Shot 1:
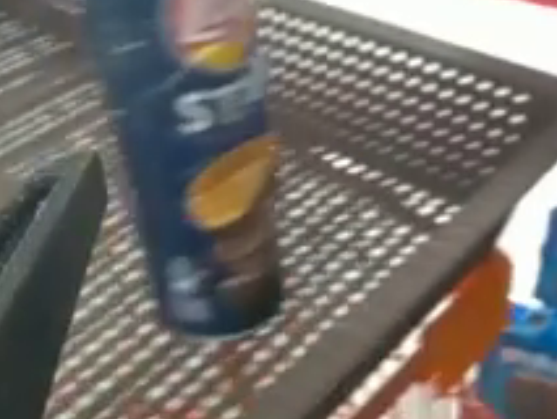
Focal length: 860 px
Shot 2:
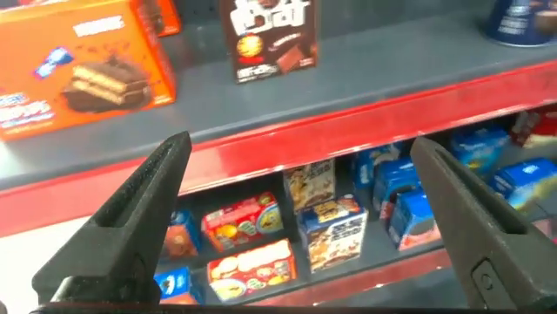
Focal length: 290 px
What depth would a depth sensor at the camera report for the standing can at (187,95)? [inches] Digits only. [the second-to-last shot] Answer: 11.9
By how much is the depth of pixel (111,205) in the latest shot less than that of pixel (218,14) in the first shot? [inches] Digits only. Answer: 8.2
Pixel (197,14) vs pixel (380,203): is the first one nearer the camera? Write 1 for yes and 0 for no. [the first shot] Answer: 1
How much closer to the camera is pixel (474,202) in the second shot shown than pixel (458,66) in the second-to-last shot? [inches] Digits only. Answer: 13.4
